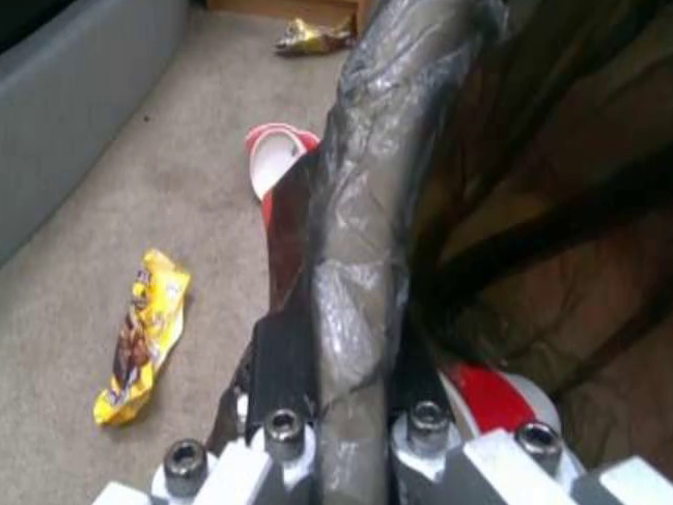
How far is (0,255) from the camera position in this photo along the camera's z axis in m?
0.651

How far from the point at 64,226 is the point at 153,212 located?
0.133 metres

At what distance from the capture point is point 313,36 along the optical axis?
3.825 feet

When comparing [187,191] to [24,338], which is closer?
[24,338]

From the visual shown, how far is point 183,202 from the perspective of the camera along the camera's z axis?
31.52 inches

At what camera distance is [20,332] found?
597 millimetres

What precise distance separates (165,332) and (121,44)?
45.0cm

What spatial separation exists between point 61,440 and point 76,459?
0.089 feet

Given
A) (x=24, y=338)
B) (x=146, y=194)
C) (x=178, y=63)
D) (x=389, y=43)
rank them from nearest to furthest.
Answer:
(x=389, y=43) → (x=24, y=338) → (x=146, y=194) → (x=178, y=63)

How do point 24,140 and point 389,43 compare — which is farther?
point 24,140

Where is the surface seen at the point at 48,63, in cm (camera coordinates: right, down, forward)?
(-39.6, -19.6, 66.8)

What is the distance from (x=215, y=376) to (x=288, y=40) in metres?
0.733

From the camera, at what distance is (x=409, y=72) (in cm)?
12.1

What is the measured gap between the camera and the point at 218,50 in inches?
45.52

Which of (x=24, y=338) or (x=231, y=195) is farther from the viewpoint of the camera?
(x=231, y=195)

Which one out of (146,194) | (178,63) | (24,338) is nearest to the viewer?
(24,338)

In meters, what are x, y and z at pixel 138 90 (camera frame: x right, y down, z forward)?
(-0.378, -0.232, 0.945)

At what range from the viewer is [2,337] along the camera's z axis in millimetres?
588

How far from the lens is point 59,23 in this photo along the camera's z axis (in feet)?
2.297

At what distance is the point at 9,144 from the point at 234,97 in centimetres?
47.7

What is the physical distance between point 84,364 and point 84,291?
102mm

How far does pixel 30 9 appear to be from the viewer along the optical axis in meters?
0.647

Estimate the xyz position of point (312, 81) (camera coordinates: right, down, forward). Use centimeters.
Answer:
(-5.5, -27.6, 111.1)
